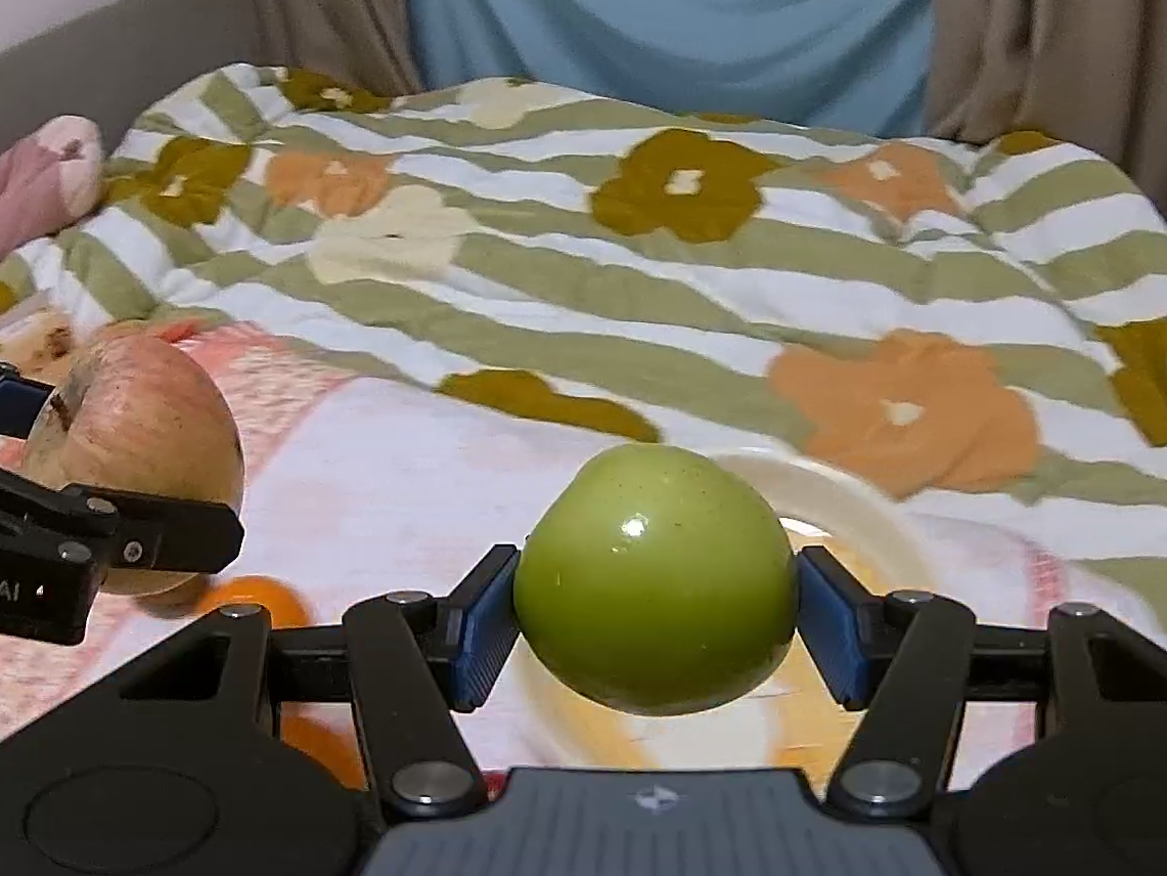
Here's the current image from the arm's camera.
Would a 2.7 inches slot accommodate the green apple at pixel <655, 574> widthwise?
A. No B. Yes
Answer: B
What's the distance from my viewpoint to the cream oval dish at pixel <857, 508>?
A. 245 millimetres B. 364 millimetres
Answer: B
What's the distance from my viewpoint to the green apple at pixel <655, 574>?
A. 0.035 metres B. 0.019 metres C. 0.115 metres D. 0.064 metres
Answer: C
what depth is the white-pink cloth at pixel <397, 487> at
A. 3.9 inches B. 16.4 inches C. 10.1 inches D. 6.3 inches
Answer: B
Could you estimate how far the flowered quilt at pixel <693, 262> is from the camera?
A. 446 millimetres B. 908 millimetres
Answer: B
